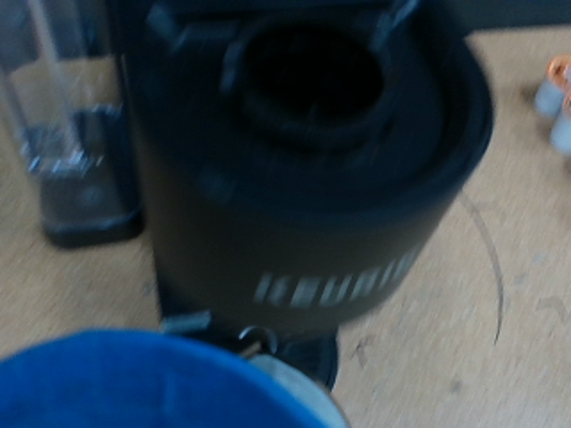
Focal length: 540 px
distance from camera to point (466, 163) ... 0.17 metres
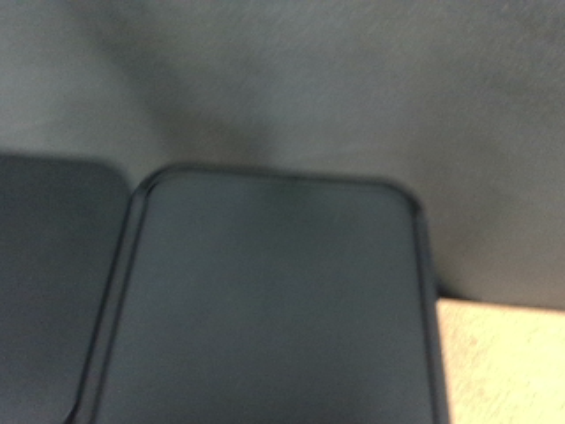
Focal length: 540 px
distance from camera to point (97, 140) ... 0.40 metres
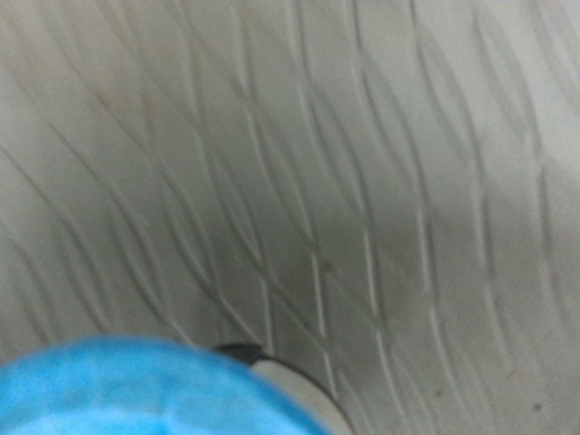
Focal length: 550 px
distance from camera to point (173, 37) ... 0.10 metres
